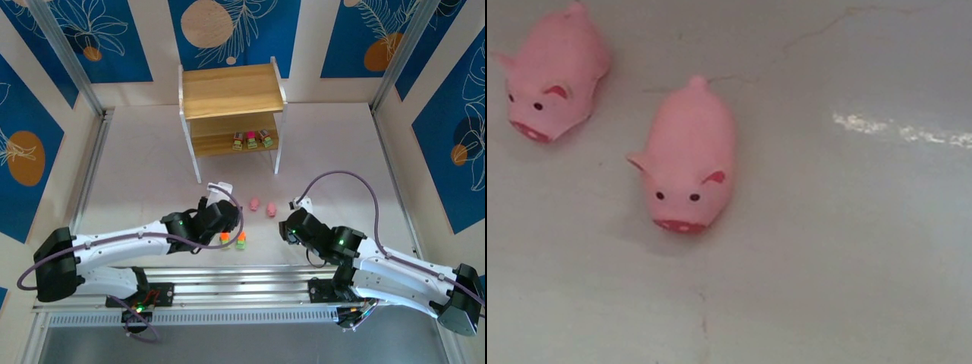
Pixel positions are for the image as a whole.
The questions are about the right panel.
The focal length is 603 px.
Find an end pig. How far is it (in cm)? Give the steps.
Position in the image: (689, 155)
Edge pixels: (655, 221), (723, 104)
Size in the image = sqrt((723 - 655)^2 + (221 - 104)^2) = 135 px
Real size: about 4.4 cm
Depth = focal length * real size / size in the image = 603 * 4.4 / 135 = 19.7 cm
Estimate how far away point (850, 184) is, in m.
0.205
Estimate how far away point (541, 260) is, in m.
0.213
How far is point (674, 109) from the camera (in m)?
0.194
